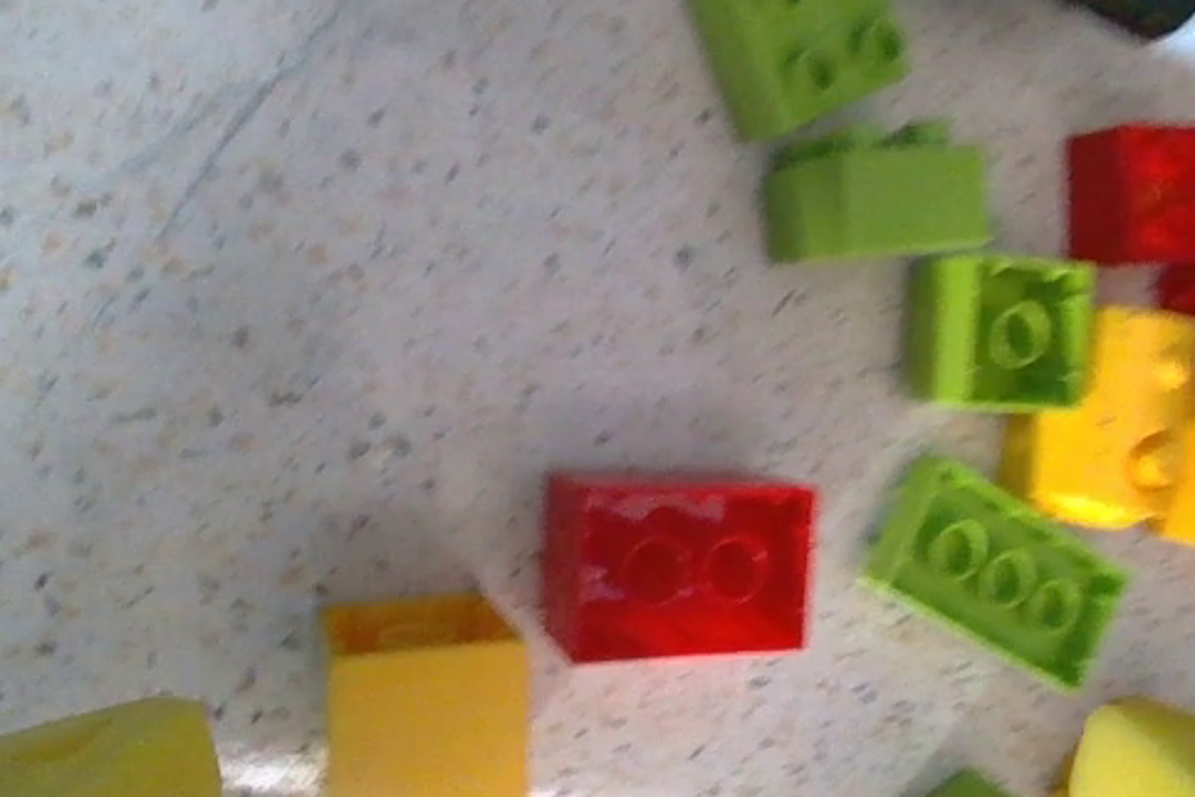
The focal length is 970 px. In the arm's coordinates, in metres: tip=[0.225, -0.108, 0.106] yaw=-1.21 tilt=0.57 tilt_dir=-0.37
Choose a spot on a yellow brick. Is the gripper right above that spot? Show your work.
Yellow brick: at (426, 741)
Going straight down, the gripper lands at: (442, 550)
Error right in the picture ≈ -0.009 m
Error up in the picture ≈ -0.022 m
Picture right, in the arm's axes = (cos(yaw), sin(yaw)) = (cos(-1.21), sin(-1.21)) = (0.353, -0.936)
Picture up, in the arm's axes = (-sin(yaw), cos(yaw)) = (0.936, 0.353)
Move = error right × picture right + error up × picture up = -0.009 × (0.353, -0.936) + (-0.022) × (0.936, 0.353) = (-0.024, 0.001) m
Goal = tip + move = (0.225, -0.108) + (-0.024, 0.001) = (0.201, -0.107) m
Length of the move = √((-0.024)² + 0.001²) = 0.024 m
Lined up (within 0.02 m)? 0.024 ≥ 0.02, so no
